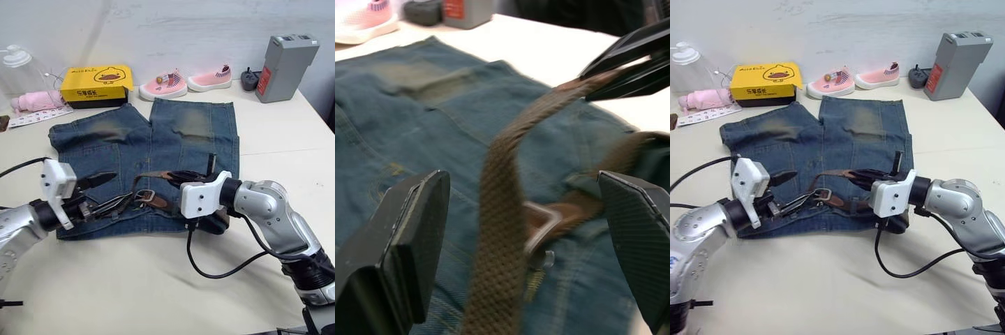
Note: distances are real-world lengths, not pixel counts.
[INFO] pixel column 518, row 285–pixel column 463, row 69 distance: 358 millimeters.
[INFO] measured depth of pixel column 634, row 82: 170 millimeters.
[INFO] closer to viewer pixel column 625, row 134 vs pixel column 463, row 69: Pixel column 625, row 134.
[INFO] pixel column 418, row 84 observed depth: 371 millimeters.
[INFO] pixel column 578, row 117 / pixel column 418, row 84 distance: 214 millimeters.
